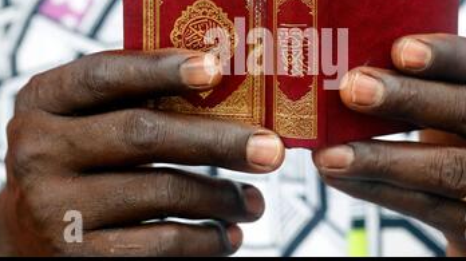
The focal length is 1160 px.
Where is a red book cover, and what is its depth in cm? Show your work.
Location: (289, 15)
Endpoints: (126, 20), (455, 7)
Size in the image = sqrt((455 - 126)^2 + (20 - 7)^2) = 329 px
Physical size: about 12.8 cm
Distance from the camera = focal length * physical size / size in the image = 1160 * 12.8 / 329 = 45.1 cm
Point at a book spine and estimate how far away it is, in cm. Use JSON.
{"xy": [296, 39], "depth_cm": 44.7}
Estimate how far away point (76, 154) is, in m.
0.455
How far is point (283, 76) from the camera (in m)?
0.454
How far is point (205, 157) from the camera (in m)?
0.449
